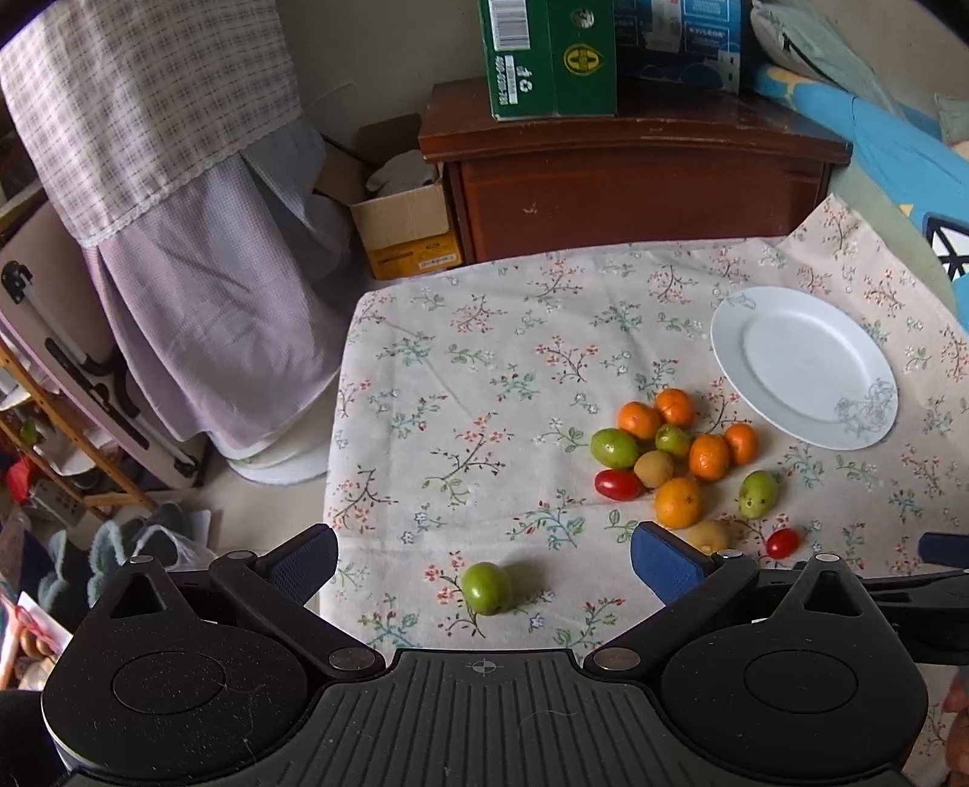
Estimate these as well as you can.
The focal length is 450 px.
Of the green fruit at 486,586 and the white plate, which has the smaller depth? green fruit
The green fruit at 486,586 width in centimetres? Number only. 2.9
